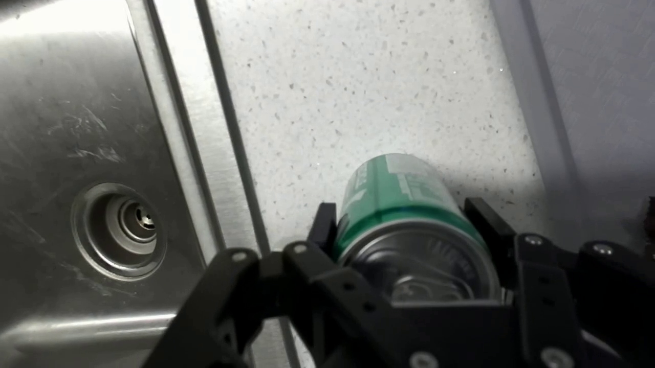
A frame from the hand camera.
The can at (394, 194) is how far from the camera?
about 142 millimeters

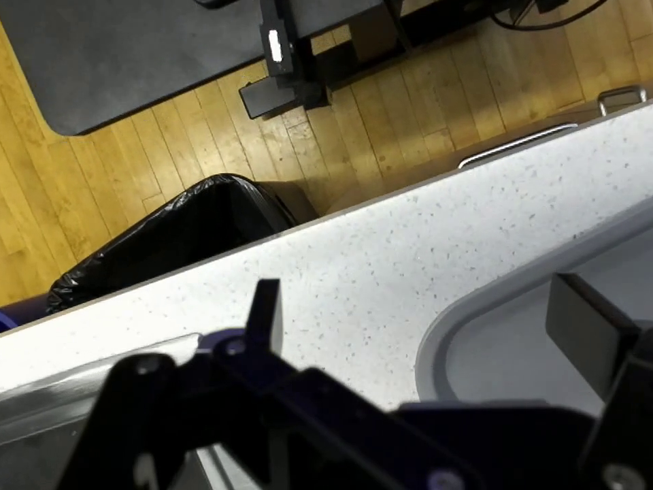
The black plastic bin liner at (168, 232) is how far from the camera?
about 732 millimeters

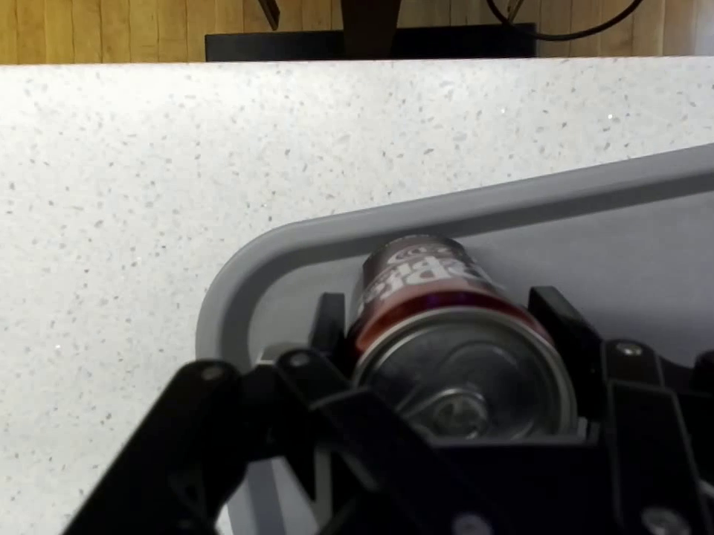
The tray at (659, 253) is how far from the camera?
about 253 millimeters

